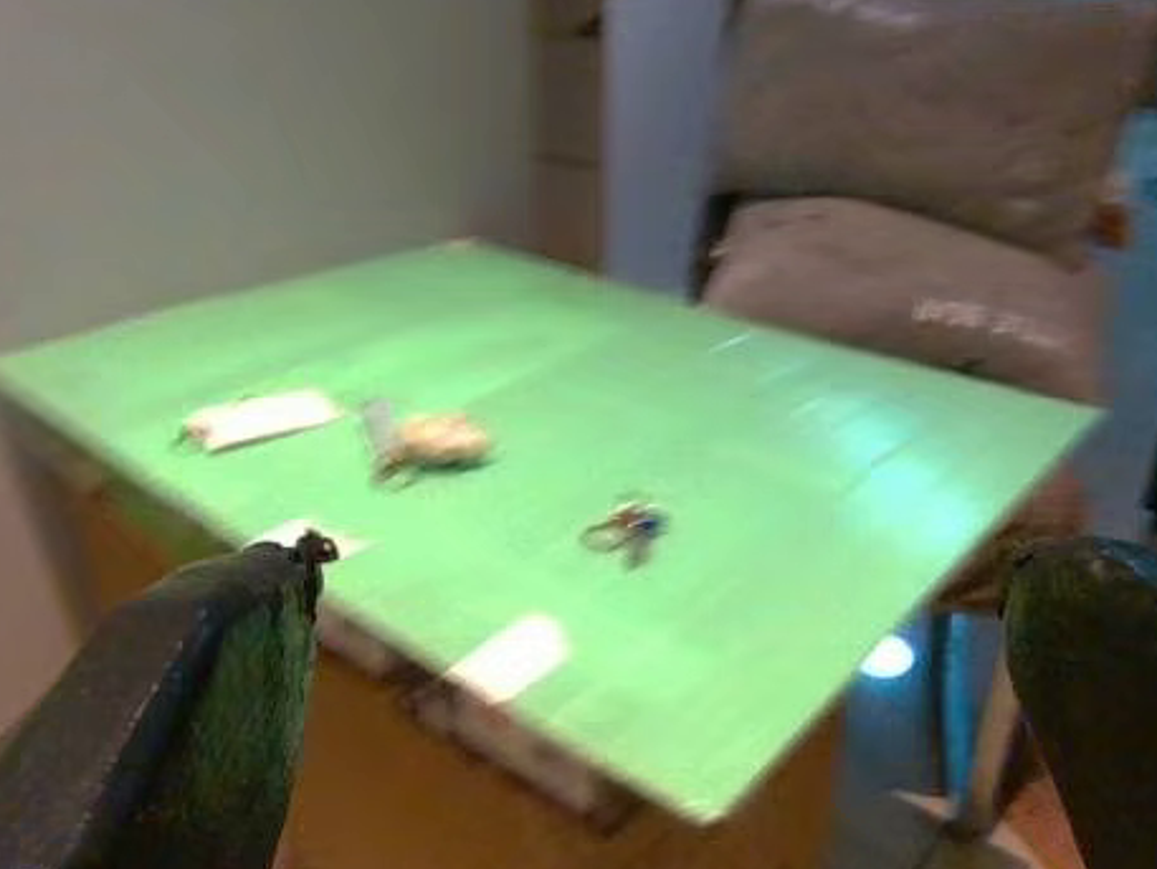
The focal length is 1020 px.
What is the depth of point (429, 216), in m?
0.987
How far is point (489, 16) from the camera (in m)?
0.964
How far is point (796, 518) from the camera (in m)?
0.544
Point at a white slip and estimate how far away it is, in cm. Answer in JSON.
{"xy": [262, 421], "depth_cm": 63.8}
